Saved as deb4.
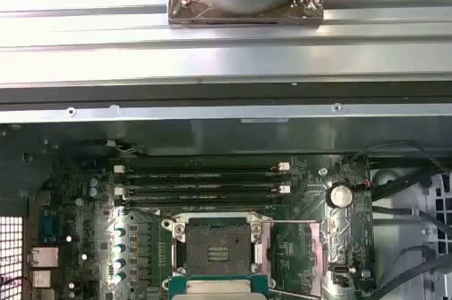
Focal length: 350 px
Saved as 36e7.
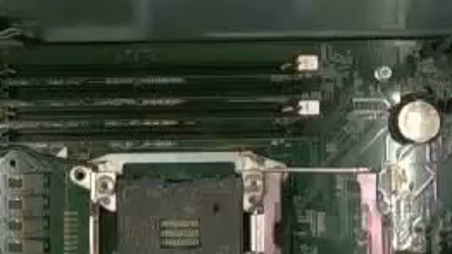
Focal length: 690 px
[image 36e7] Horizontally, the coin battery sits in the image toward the right.
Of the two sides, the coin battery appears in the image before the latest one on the right.
